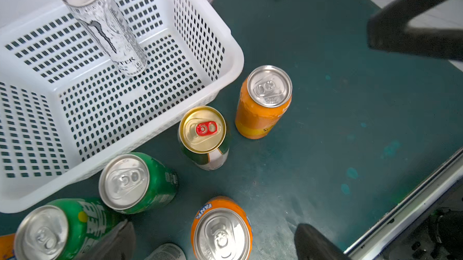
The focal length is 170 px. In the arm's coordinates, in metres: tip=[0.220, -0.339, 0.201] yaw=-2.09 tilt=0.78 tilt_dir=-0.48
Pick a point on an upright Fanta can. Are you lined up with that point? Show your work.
Upright Fanta can: pixel (221, 240)
Spot straight below the gripper: (217, 217)
Error right in the image ~ 0.004 m
Error up in the image ~ -0.019 m
Image right, in the arm's axes = (cos(yaw), sin(yaw)) = (cos(-2.09), sin(-2.09)) = (-0.496, -0.868)
Image up, in the arm's axes = (-sin(yaw), cos(yaw)) = (0.868, -0.496)
Move = error right * image right + error up * image up = 0.004 * (-0.496, -0.868) + (-0.019) * (0.868, -0.496) = (-0.018, 0.006) m
Goal = tip + move = (0.220, -0.339) + (-0.018, 0.006) = (0.202, -0.333) m
Distance to move = sqrt((-0.018)**2 + 0.006**2) = 0.019 m
Lined up (within 0.02 m)? 0.019 < 0.02, so yes
